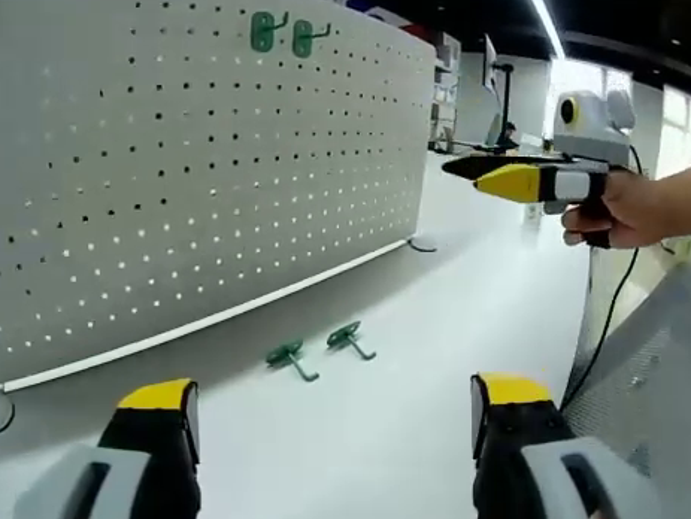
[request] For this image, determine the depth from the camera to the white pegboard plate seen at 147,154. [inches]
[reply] Looks like 8.7 in.
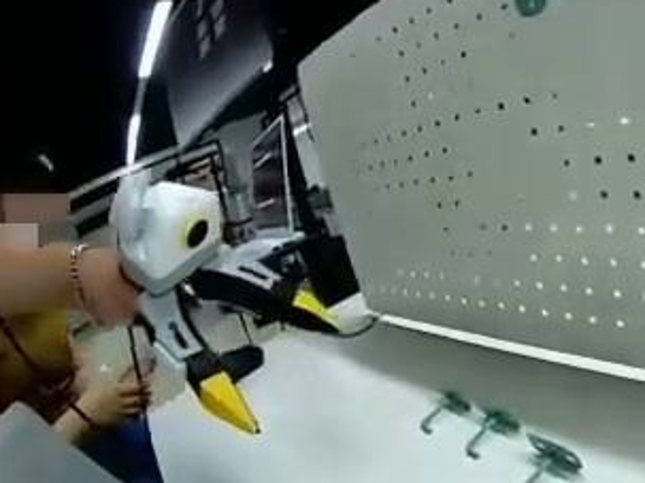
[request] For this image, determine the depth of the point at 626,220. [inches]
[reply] Looks like 10.1 in.
